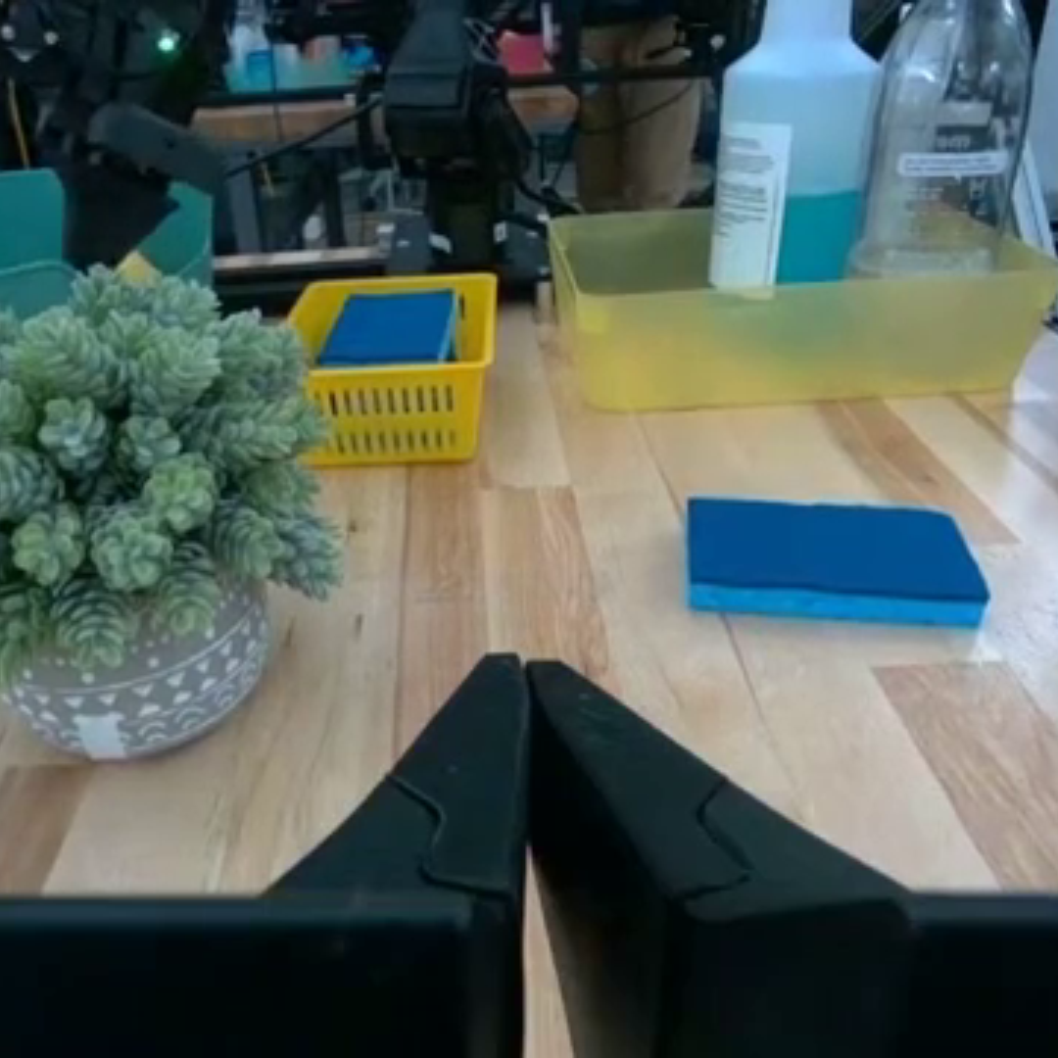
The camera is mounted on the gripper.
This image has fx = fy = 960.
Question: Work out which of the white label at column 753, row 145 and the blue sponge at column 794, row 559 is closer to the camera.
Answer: the blue sponge

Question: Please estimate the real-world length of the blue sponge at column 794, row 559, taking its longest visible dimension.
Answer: 4.1 inches

